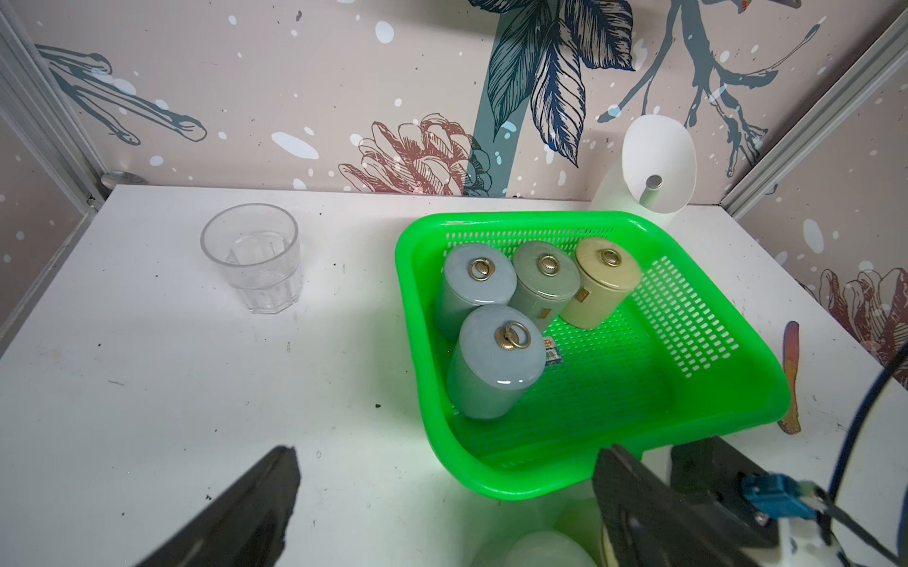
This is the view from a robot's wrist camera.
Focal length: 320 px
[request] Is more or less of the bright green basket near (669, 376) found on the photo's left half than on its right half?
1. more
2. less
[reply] 2
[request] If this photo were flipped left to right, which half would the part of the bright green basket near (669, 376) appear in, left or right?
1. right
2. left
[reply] 2
